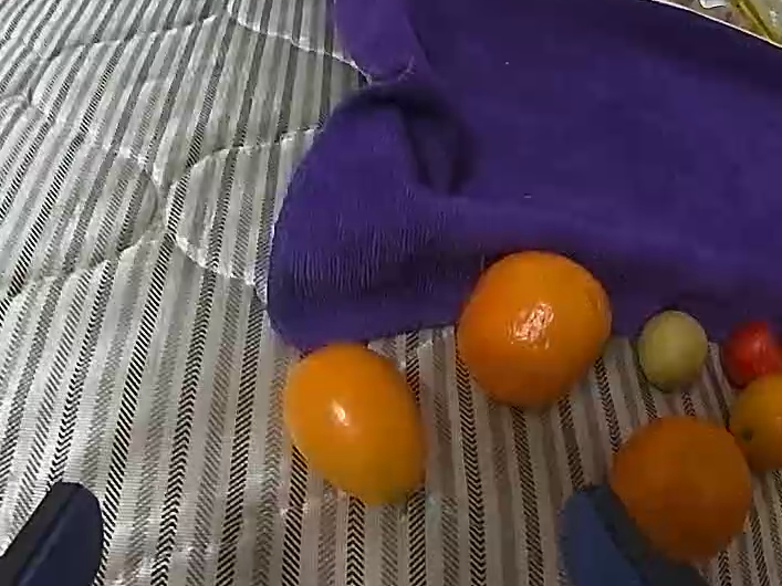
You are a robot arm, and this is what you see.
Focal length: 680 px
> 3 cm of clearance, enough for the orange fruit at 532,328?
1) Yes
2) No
2
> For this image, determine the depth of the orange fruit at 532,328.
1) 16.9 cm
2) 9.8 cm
1
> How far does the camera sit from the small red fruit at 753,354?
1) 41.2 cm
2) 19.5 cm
2
